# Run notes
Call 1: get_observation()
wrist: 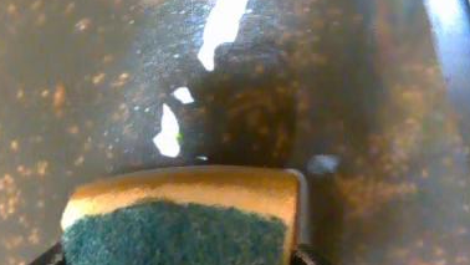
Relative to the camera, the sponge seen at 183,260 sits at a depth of 9 cm.
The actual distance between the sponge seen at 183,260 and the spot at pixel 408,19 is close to 8 cm.
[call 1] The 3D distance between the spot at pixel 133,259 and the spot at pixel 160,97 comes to 4 cm.
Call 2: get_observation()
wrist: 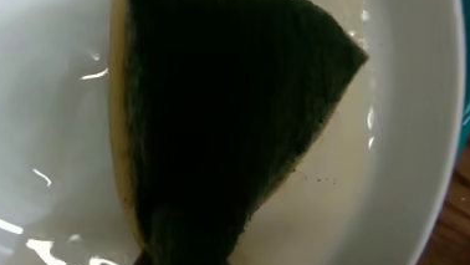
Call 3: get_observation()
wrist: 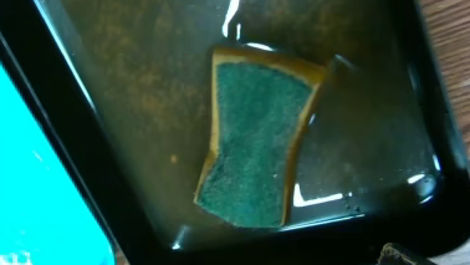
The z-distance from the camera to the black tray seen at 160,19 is 22 cm.
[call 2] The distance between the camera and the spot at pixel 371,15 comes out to 11 cm.
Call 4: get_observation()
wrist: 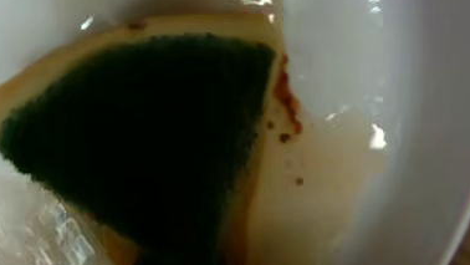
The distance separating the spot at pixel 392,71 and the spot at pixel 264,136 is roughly 3 cm.
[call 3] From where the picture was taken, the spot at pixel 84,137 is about 24 cm away.
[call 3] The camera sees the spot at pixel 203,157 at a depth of 25 cm.
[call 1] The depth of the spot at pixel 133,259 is 8 cm.
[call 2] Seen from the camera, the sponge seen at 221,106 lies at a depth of 8 cm.
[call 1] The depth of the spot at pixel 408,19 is 10 cm.
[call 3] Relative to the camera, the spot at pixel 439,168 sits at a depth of 22 cm.
